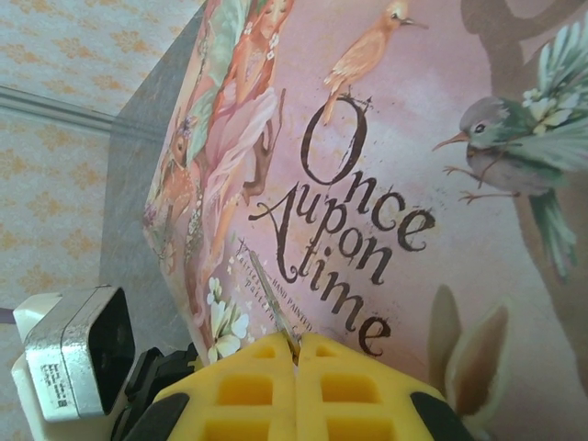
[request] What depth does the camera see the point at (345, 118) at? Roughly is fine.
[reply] Estimated at 105 millimetres.
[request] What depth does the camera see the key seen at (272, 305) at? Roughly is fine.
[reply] Estimated at 123 millimetres.
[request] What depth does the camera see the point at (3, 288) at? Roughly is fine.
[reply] Estimated at 628 millimetres.
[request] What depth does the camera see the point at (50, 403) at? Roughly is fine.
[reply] Estimated at 142 millimetres.
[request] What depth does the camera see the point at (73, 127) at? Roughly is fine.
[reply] Estimated at 738 millimetres.
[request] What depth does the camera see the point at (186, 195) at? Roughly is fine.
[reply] Estimated at 184 millimetres.
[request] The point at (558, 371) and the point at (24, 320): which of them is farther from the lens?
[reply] The point at (24, 320) is the more distant one.
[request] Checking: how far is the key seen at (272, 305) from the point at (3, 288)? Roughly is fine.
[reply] About 725 millimetres, straight-line.
